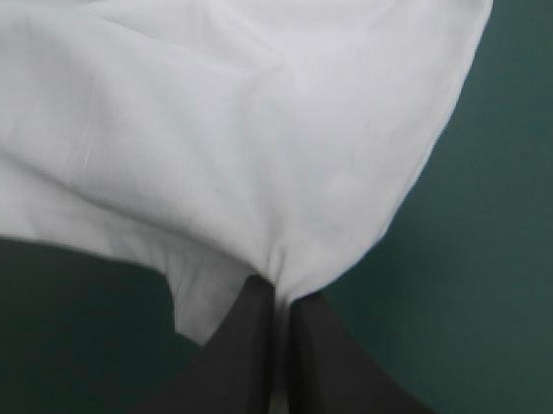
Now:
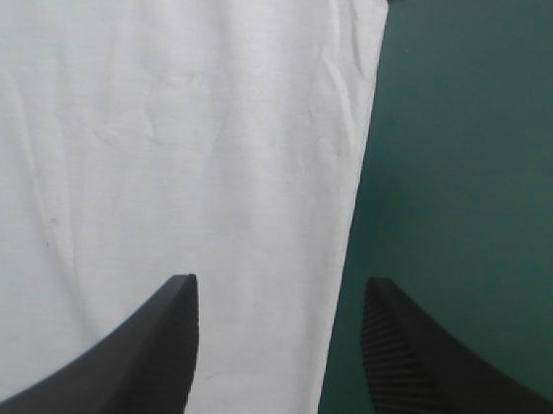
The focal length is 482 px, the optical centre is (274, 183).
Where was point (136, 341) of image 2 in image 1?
on the gripper
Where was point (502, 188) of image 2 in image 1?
out of view
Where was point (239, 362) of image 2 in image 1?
out of view
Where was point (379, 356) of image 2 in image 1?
on the gripper
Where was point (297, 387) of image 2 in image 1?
out of view
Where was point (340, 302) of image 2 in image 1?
out of view
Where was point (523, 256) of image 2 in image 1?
out of view
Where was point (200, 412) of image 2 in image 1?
out of view
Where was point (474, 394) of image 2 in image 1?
on the gripper
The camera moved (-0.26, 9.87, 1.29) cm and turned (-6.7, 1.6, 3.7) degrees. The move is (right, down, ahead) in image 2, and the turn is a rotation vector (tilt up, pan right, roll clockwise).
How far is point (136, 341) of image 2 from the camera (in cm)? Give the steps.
Match in image 1: it moves with the camera, so can't triangulate
Depth by eye ≈ 8.6 cm
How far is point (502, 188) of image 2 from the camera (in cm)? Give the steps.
Match in image 1: out of view, so can't triangulate
Depth by eye ≈ 22.7 cm
